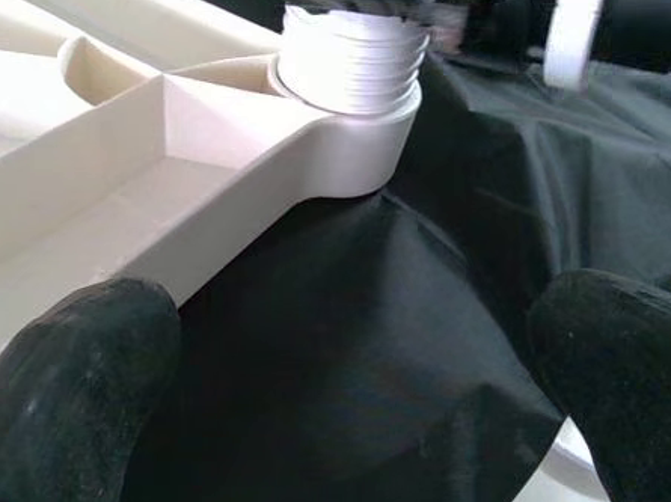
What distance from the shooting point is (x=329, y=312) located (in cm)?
17.8

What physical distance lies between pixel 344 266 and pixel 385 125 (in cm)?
4.6

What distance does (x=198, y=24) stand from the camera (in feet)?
0.702

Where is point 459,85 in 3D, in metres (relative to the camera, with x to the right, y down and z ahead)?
(0.051, -0.069, 0.261)

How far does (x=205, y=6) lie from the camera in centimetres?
21.7

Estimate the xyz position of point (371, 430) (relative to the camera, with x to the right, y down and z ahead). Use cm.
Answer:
(0.9, 4.4, 14.9)

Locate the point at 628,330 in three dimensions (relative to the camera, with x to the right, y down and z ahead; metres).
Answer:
(0.037, 0.010, 0.080)

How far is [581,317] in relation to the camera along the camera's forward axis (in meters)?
0.088

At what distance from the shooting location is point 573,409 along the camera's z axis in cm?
9.1

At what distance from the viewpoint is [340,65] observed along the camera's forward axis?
17.6 centimetres

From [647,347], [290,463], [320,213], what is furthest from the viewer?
[320,213]

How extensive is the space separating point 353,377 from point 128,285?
3.32 inches

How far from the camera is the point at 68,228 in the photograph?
152 mm

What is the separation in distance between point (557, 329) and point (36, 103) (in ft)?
0.501

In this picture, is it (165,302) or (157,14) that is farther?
(157,14)

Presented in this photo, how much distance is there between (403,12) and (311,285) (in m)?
0.080

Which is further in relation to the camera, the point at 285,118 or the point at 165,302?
the point at 285,118

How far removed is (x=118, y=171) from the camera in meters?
0.164

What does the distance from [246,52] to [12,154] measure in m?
0.100

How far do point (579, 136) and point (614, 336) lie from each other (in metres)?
0.193

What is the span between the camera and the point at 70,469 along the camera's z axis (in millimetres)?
62

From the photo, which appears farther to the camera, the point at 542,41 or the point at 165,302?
the point at 542,41

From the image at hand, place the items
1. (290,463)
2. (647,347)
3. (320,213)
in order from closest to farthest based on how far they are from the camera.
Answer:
(647,347) → (290,463) → (320,213)
